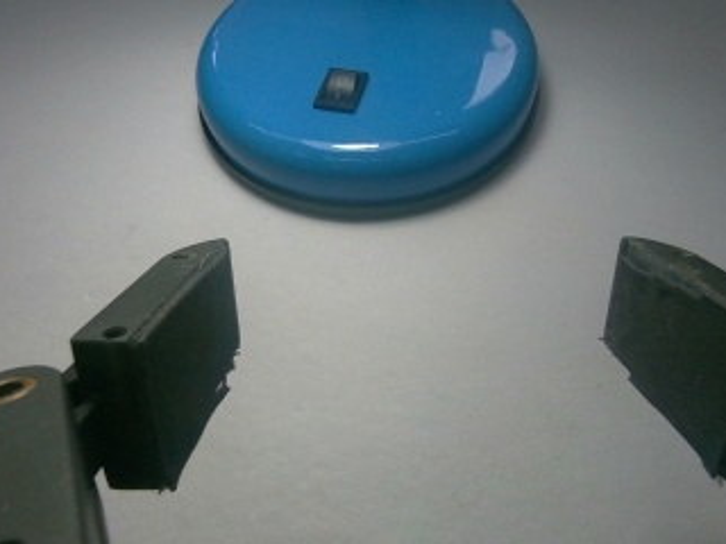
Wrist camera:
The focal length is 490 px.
between the spot at (51, 316) and the spot at (568, 395) which is further from camera
[A] the spot at (568, 395)
[B] the spot at (51, 316)
=> B
please estimate depth for the spot at (604, 459)
[A] 13.3 cm
[B] 5.4 cm
[C] 8.5 cm
=> A
The small black switch at (341, 89) and the spot at (51, 316): distance?
[A] 12.6 cm
[B] 19.9 cm
[C] 5.1 cm
[D] 8.0 cm
=> A
The spot at (520, 336) — depth?
[A] 10.1 cm
[B] 15.3 cm
[C] 23.1 cm
=> B
Is the spot at (116, 171) further back in the scene than the spot at (563, 320)?
[A] No
[B] Yes
=> B
How far away from the viewer does the small black switch at (341, 89) sit?
[A] 12.0 cm
[B] 17.9 cm
=> B
What is the distance between the spot at (116, 171) and the spot at (520, 336), measured point to point?
[A] 9.0 cm
[B] 4.8 cm
[C] 16.7 cm
[D] 2.6 cm
=> C
